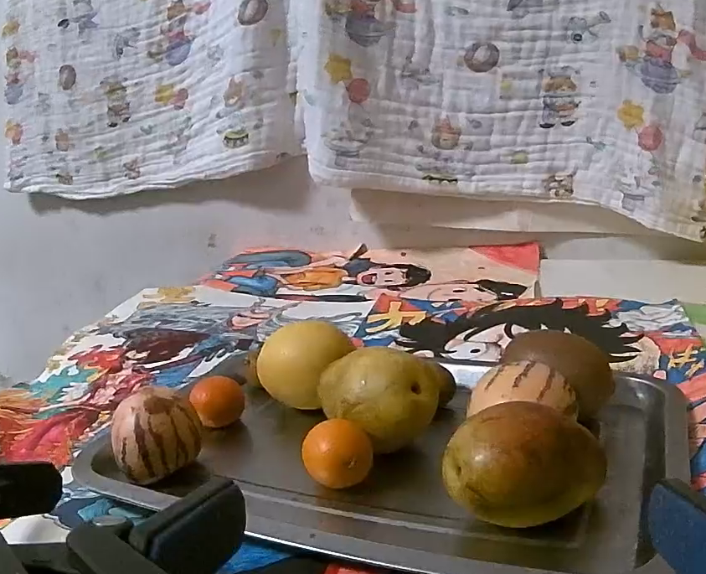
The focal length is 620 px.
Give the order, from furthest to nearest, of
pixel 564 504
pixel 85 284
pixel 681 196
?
pixel 85 284 → pixel 681 196 → pixel 564 504

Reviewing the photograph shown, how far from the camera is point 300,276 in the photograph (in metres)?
0.68

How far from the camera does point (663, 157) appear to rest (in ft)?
1.80

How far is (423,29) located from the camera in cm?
61.5

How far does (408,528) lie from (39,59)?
2.758ft

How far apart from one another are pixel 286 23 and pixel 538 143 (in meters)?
0.31

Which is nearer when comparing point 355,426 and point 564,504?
point 564,504

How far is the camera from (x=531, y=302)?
518 mm

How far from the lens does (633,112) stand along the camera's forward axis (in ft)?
1.81

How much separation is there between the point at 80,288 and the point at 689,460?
0.87 metres

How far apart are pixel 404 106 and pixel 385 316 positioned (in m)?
0.24

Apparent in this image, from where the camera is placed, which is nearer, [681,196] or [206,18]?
[681,196]

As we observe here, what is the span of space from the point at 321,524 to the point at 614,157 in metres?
0.48

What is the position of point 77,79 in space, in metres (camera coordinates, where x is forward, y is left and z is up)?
(0.777, 0.388, 0.288)

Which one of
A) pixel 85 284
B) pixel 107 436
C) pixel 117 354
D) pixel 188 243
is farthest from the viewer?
pixel 85 284

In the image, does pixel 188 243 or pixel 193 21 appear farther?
pixel 188 243

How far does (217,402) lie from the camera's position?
14.25 inches

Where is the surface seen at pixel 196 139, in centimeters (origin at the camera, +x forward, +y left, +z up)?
(74.0, 19.5, 18.0)

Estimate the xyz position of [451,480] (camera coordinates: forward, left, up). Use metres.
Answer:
(0.238, -0.038, -0.077)

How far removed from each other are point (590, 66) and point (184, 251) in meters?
0.55

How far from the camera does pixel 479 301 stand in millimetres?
543

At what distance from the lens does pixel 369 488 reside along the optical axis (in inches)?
11.50

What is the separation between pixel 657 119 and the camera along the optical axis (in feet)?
1.78
